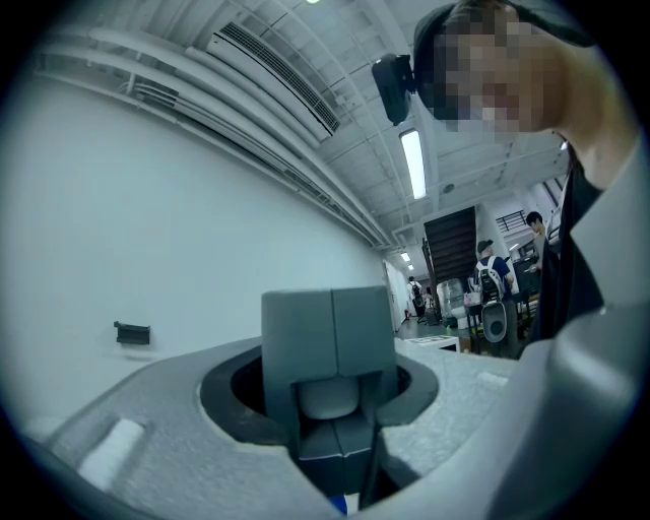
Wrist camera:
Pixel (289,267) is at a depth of 1.408 metres.
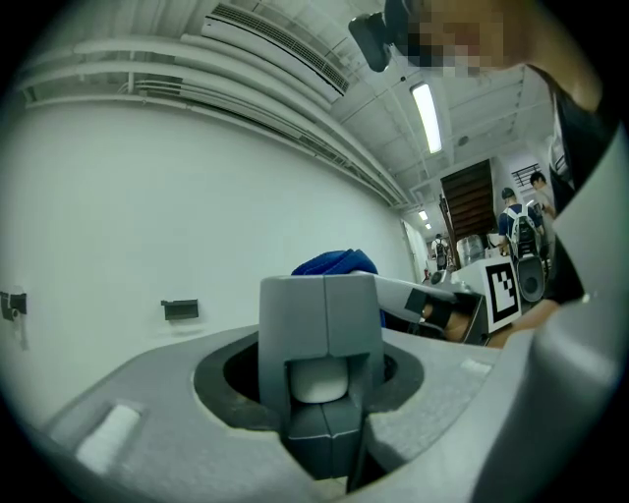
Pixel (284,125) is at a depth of 1.221 metres.
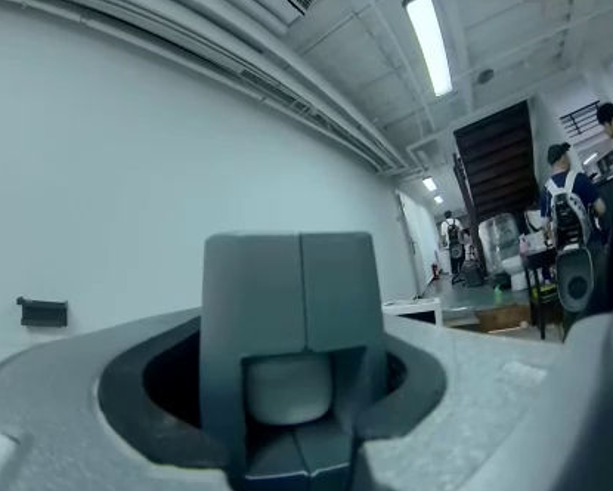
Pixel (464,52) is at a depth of 1.341 metres.
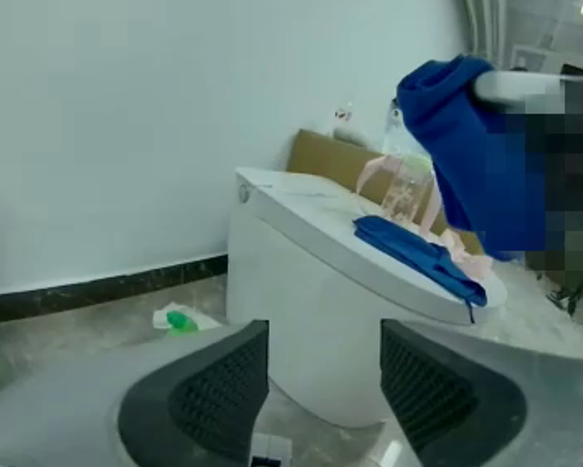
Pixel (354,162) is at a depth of 0.831 metres.
